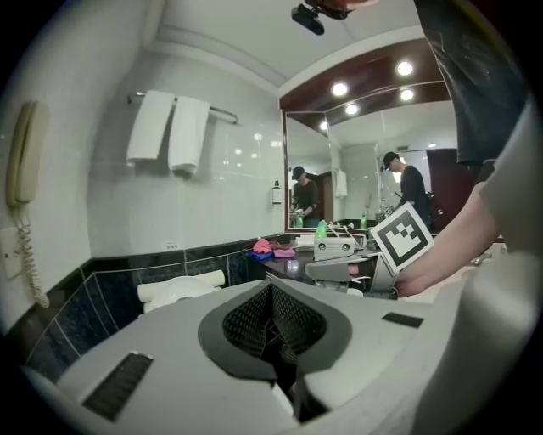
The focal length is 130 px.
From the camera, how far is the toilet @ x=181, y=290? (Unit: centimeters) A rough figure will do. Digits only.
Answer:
35
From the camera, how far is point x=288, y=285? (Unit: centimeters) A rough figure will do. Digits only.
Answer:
10
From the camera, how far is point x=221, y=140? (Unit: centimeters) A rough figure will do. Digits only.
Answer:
64
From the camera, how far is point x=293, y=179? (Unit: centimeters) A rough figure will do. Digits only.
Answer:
98
